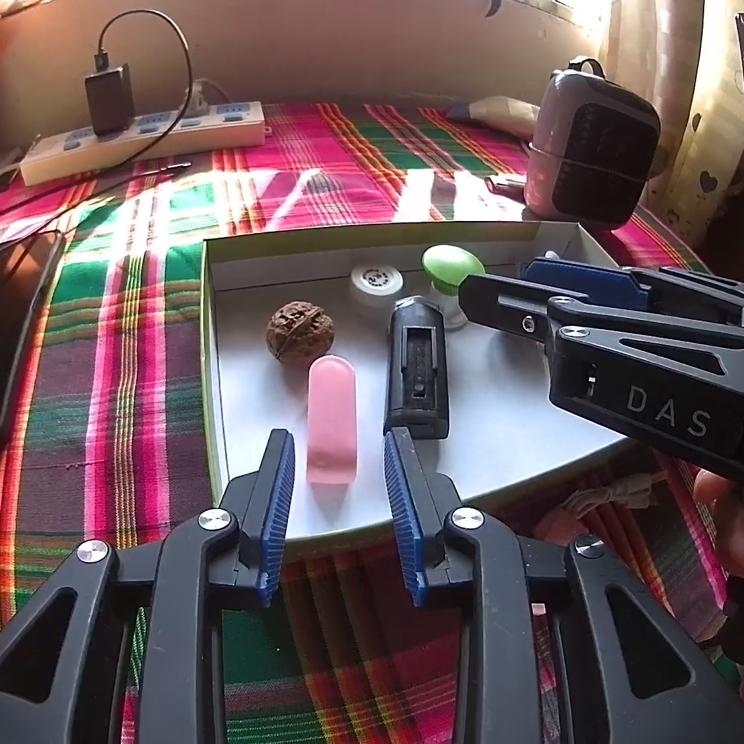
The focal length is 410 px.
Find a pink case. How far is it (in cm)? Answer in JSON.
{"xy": [332, 381], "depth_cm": 15.2}
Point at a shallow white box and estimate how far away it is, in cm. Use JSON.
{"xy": [510, 437], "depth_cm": 16.9}
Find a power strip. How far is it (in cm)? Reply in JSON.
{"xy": [225, 126], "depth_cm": 33.0}
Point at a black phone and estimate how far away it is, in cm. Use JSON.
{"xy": [0, 332], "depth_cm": 17.3}
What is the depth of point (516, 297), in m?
0.13
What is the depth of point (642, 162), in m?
0.25
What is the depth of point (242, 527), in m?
0.08
